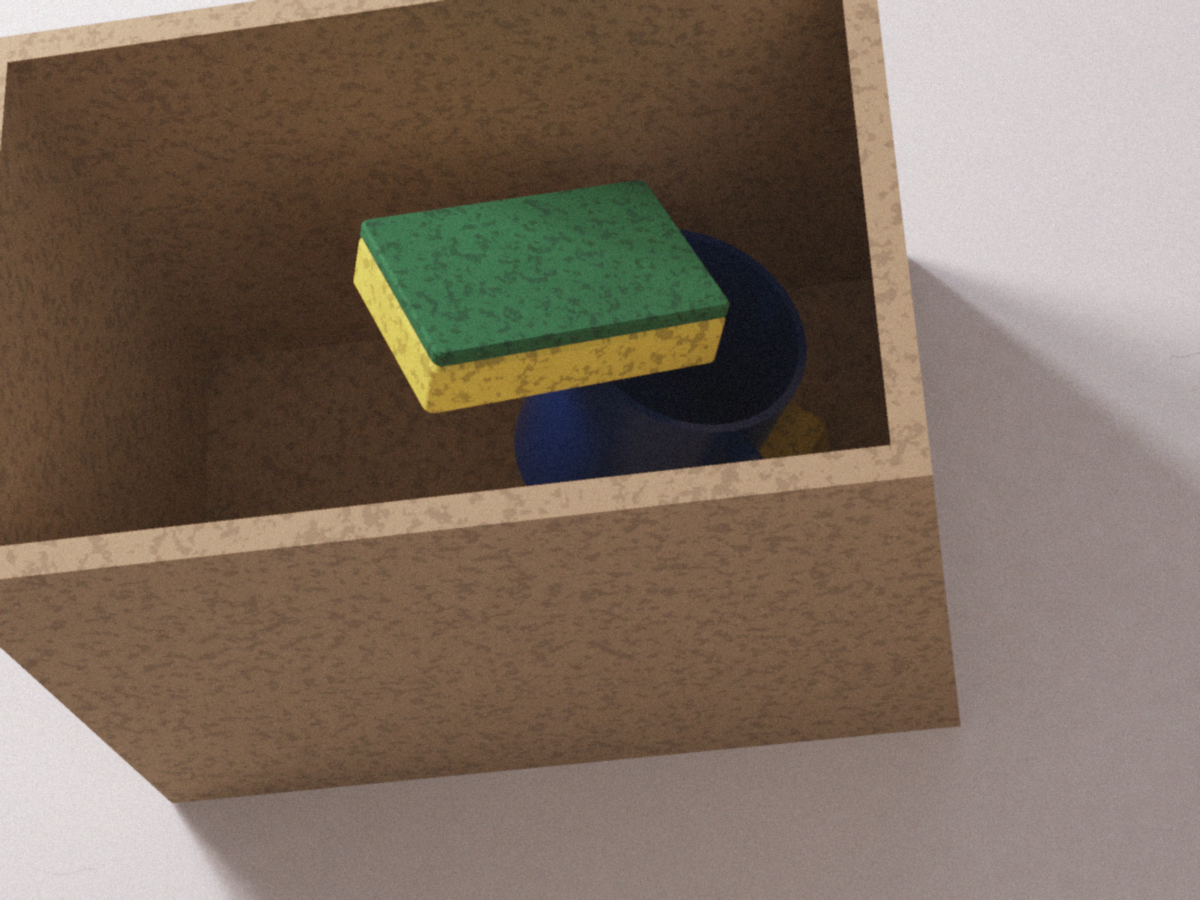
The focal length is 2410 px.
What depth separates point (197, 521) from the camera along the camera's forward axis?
0.958 m

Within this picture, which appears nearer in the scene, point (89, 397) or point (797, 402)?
point (89, 397)

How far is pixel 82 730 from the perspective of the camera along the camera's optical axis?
94.1cm

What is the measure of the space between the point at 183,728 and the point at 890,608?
0.835ft

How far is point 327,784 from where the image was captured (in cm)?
90.9

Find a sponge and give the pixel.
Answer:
[537, 294]

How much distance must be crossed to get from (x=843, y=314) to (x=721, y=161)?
107 millimetres

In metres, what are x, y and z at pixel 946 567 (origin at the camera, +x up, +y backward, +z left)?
(-0.044, -0.909, -0.131)

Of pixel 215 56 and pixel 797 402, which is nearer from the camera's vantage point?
pixel 215 56

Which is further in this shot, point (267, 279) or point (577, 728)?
point (267, 279)

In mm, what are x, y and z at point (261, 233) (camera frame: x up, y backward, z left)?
(82, -913, 128)

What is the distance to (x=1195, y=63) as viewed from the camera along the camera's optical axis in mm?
985

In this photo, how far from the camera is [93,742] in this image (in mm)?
938

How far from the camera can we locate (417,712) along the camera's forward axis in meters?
0.843

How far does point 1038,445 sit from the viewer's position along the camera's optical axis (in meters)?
0.924

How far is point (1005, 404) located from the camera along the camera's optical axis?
0.934 meters

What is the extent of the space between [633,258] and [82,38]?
0.656 feet

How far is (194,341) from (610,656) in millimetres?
271
